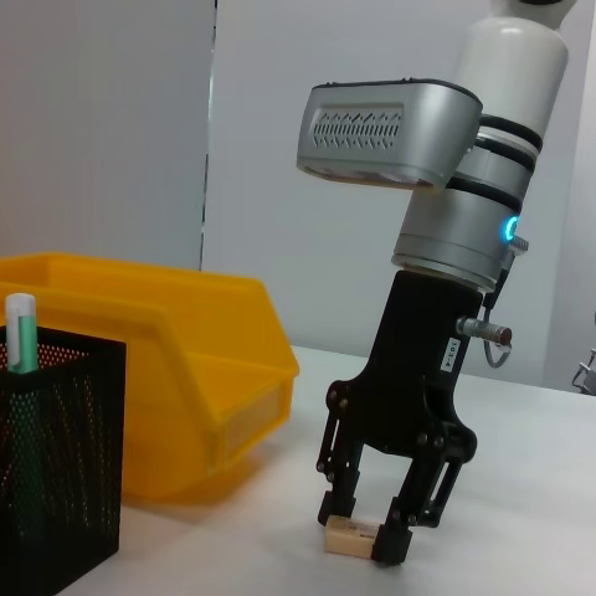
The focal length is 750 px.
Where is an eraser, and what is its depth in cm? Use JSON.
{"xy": [353, 537], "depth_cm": 40.3}
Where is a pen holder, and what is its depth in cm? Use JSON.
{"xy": [13, 460], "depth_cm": 32.2}
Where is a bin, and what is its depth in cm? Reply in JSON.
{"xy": [186, 359], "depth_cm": 41.8}
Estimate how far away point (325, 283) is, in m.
0.876
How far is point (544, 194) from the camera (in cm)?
79.1
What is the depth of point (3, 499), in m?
0.326
